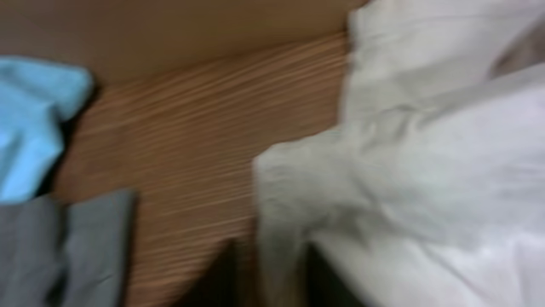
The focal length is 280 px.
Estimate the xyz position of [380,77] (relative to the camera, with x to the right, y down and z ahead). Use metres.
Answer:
(0.076, -0.055, 0.198)

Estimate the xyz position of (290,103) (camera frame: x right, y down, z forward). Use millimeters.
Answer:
(13, -39, 211)

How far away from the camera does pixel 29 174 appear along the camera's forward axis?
19.9 centimetres

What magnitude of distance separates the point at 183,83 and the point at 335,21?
0.446 feet

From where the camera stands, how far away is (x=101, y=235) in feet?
0.568

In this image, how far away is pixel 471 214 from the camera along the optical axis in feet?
0.522

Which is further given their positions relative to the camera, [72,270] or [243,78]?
[243,78]

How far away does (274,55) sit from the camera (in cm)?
23.5

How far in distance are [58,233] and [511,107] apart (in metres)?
0.295

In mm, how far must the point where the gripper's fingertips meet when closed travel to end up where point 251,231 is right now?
81

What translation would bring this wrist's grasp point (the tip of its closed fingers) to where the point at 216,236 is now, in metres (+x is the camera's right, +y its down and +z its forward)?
(-0.035, 0.019, 0.081)

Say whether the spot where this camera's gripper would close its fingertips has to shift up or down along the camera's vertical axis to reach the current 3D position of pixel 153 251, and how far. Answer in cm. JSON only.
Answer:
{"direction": "down", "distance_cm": 2.9}

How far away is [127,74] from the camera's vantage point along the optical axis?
23.4 centimetres

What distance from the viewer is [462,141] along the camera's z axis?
0.165 m

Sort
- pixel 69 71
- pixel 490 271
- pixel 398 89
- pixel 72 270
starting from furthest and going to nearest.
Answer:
pixel 69 71, pixel 398 89, pixel 72 270, pixel 490 271

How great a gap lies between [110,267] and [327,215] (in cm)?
13.7

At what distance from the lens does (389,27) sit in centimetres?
20.5

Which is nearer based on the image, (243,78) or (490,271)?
(490,271)

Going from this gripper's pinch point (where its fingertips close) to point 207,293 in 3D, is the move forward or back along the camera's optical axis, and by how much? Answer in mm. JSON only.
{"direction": "back", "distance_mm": 36}

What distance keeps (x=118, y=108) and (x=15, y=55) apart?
2.87 inches

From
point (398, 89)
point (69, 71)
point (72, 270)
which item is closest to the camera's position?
point (72, 270)

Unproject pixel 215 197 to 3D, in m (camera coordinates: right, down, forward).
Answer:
(-0.039, 0.029, 0.188)

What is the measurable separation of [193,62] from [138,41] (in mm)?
45

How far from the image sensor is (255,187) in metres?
0.186

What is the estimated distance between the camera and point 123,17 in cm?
18.5

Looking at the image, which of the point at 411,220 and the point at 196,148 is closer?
the point at 411,220

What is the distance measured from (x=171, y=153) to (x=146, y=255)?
73mm
